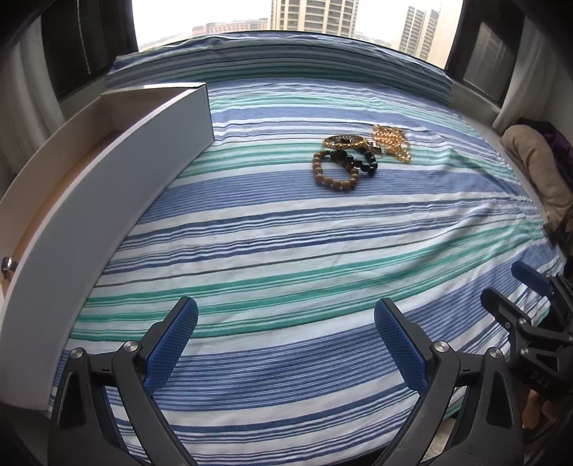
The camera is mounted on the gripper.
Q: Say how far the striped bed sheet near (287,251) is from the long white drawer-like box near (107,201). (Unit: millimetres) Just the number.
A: 195
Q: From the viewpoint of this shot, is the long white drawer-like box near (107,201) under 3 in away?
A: no
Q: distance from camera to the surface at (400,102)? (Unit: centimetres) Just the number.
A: 47.6
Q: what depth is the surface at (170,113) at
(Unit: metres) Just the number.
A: 0.202
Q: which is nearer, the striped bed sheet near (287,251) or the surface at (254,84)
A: striped bed sheet near (287,251)
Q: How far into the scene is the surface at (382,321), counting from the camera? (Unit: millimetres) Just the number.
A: 99
